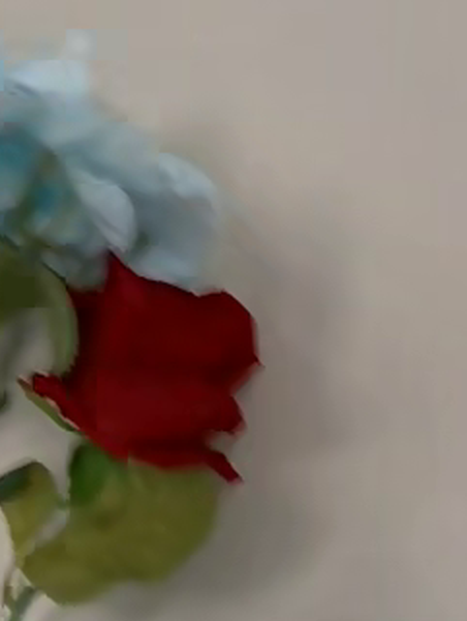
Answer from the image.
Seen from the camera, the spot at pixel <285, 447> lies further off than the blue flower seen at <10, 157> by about 4.6cm.
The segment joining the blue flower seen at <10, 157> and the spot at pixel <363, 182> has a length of 12.9cm.
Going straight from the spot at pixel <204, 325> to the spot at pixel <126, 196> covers 5.0cm.
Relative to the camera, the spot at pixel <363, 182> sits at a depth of 29.1cm.
